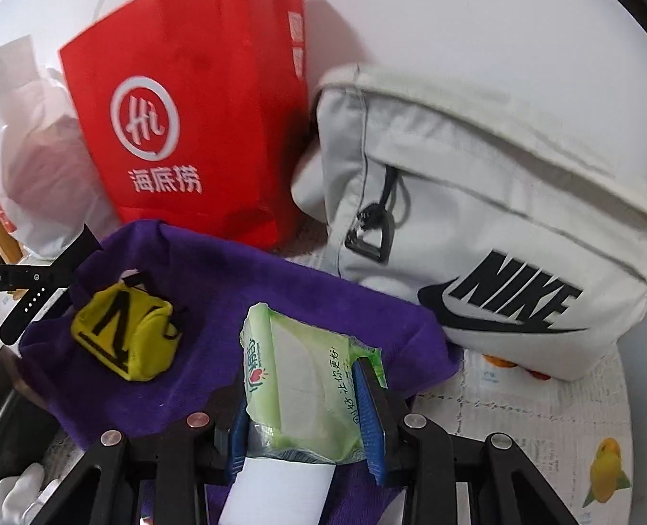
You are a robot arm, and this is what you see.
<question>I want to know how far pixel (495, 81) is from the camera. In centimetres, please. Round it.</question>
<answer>22 centimetres.</answer>
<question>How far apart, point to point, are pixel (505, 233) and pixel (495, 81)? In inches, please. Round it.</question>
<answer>8 inches.</answer>
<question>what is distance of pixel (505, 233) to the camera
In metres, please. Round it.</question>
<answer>0.15 metres.</answer>
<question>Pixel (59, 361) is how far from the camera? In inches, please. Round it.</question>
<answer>7 inches.</answer>
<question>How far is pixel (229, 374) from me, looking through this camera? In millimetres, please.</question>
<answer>200 millimetres.</answer>
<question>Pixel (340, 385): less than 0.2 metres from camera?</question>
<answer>Yes.</answer>
